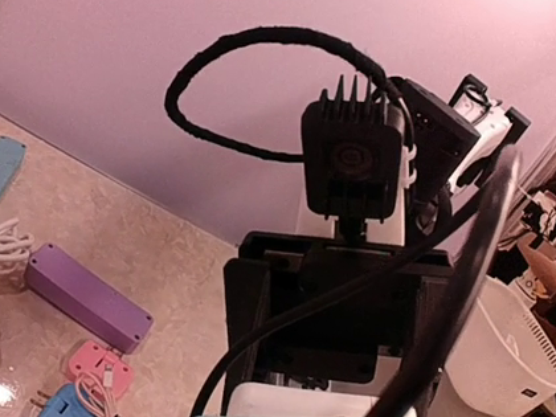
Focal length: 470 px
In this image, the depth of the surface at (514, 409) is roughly 78.0cm.
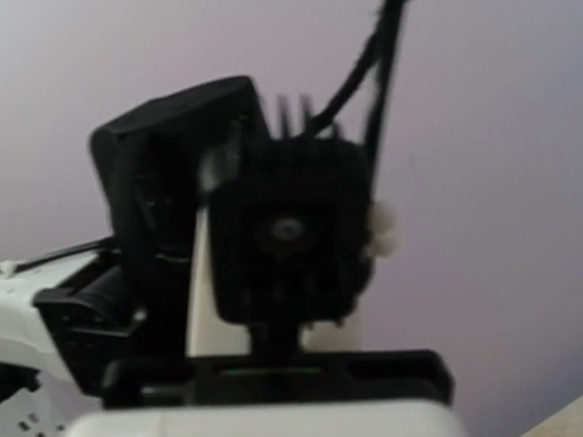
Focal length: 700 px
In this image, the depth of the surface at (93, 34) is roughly 63.4cm.
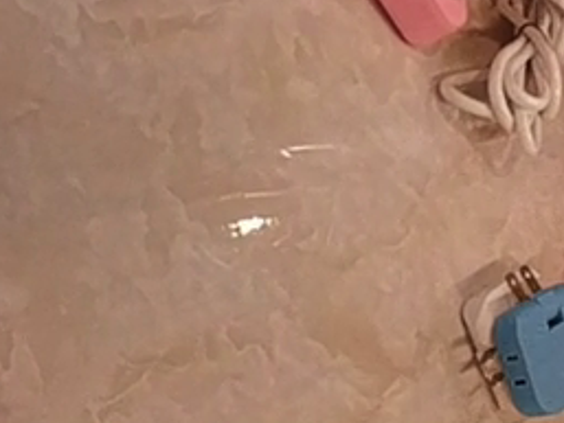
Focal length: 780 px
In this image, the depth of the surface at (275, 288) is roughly 33.0cm.
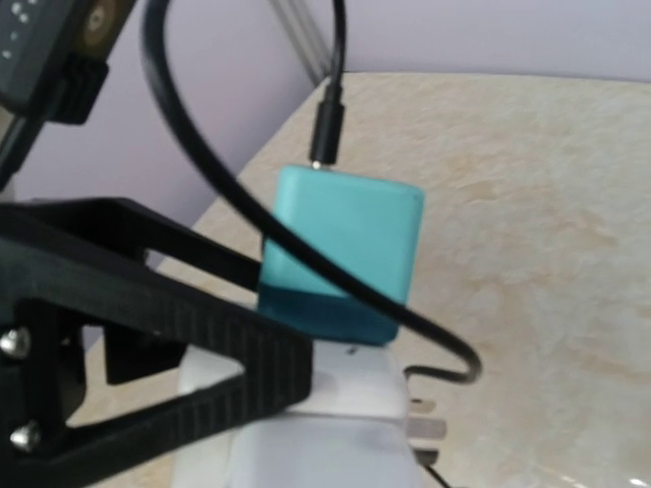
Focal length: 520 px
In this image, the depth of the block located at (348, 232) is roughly 13.3cm.
